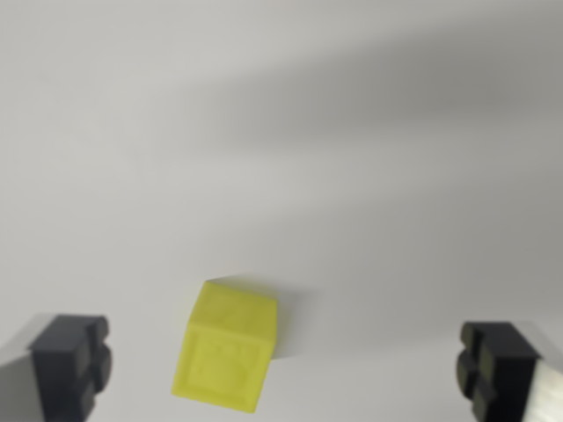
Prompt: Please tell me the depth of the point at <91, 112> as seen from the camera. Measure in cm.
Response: 28

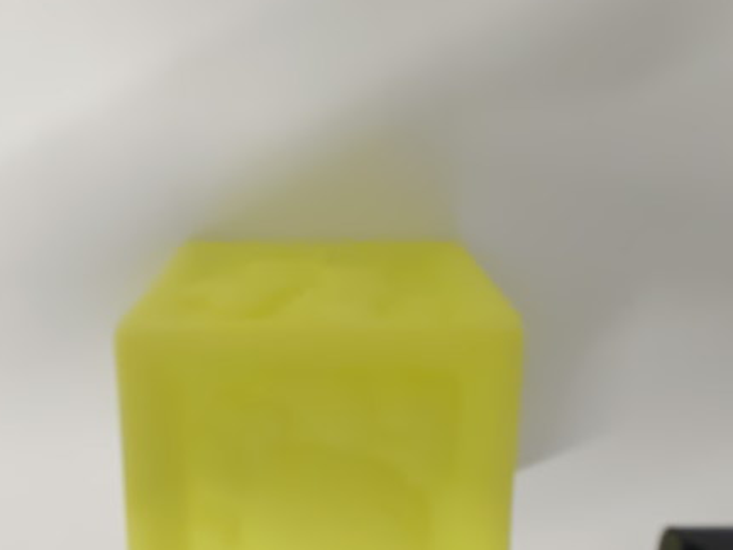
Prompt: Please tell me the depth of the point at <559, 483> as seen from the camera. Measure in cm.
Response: 18

